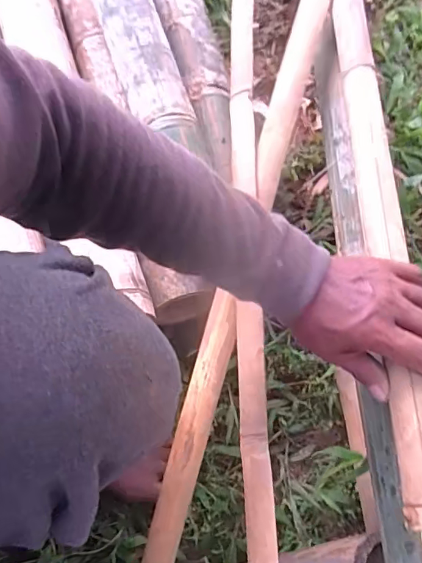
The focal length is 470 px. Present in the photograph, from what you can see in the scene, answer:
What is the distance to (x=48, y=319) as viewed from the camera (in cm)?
20.0

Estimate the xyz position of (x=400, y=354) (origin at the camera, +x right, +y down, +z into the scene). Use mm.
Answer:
(148, 63, 348)

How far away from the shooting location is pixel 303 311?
0.36 meters

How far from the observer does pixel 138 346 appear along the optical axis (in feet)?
0.74

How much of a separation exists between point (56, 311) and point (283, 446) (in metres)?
0.43

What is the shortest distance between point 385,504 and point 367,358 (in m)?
0.14

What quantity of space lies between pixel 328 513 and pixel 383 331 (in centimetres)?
29.9

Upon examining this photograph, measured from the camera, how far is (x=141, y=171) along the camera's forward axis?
0.32 m

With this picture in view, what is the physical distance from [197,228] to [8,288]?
0.16 m

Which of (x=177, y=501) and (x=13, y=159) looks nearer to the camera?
(x=13, y=159)

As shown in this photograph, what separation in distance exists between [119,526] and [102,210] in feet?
1.29

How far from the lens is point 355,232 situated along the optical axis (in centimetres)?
51.1

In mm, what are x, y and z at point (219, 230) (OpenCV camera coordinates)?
(7, -27, 343)

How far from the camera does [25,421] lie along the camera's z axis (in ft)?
0.60

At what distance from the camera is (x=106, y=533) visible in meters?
0.51

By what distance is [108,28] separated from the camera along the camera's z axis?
63.7cm

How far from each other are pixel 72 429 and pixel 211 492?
0.39m

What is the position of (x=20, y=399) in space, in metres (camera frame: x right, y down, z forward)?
(-0.075, 0.050, 0.182)

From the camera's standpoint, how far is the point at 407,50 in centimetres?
75.8
